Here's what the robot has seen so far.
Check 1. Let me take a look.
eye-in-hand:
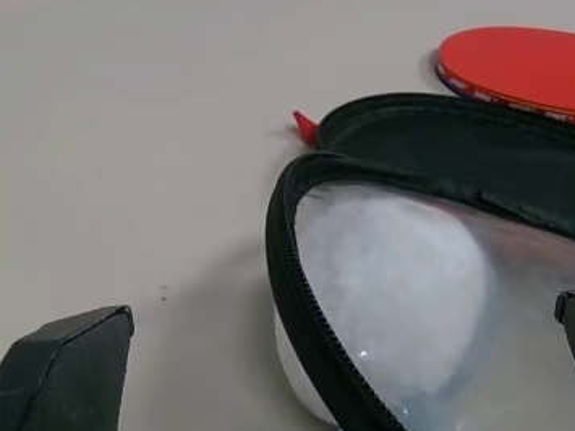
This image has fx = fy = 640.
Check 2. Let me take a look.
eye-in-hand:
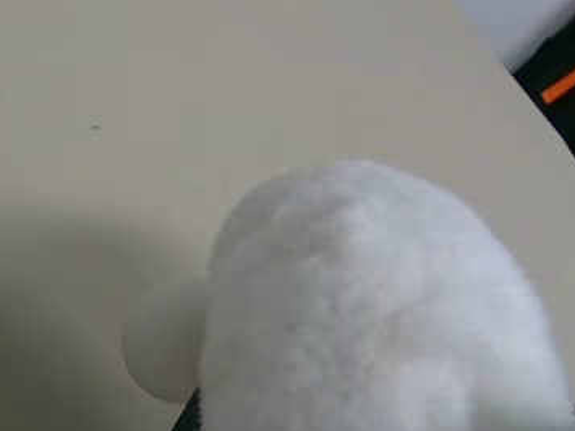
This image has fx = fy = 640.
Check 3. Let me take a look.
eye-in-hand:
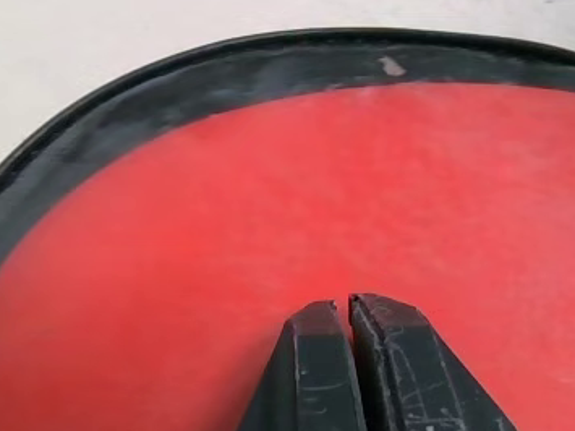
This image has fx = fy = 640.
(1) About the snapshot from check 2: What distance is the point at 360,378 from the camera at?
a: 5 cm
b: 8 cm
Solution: b: 8 cm
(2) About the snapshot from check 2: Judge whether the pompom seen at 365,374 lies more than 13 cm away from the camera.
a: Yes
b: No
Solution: b: No
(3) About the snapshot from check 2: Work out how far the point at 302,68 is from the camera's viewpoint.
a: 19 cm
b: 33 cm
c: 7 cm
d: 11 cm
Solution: b: 33 cm
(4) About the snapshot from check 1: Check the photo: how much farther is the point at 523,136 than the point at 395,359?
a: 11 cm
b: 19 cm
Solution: b: 19 cm
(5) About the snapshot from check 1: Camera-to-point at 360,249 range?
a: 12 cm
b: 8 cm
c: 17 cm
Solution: c: 17 cm
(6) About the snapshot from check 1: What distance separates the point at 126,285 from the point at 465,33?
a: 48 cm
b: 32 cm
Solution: b: 32 cm
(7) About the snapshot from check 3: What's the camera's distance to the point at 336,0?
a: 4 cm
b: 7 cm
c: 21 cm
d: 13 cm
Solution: c: 21 cm
